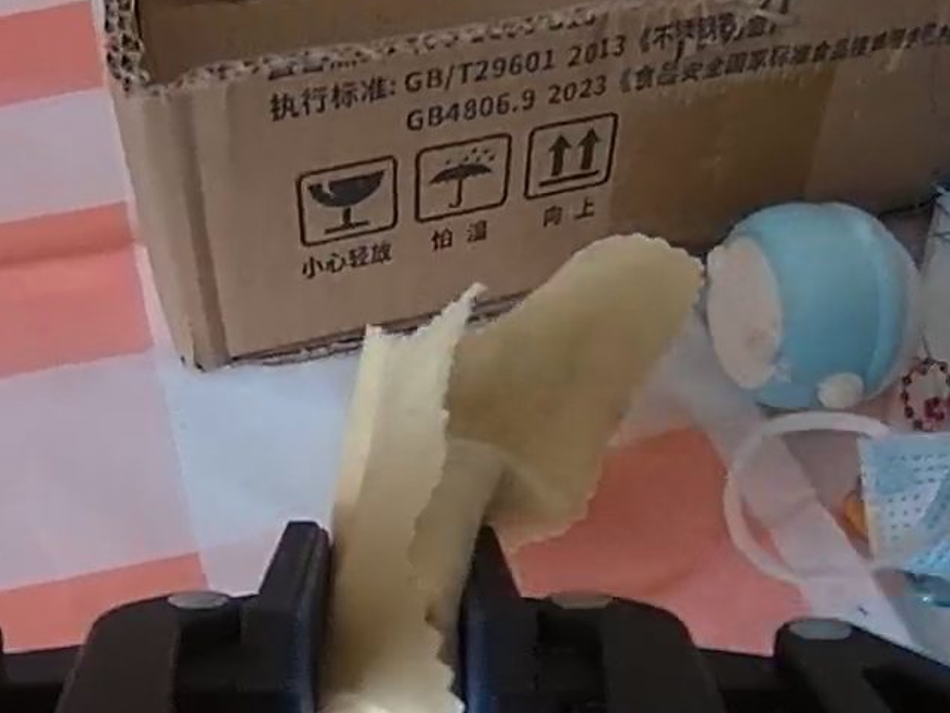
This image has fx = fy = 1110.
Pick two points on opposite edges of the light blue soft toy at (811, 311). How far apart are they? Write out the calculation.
Actual size ≈ 4.3 cm
Endpoints: (811, 204), (811, 407)
Apparent size = 407 - 204 = 203 px
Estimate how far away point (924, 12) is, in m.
0.231
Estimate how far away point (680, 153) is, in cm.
23.9
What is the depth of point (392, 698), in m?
0.133
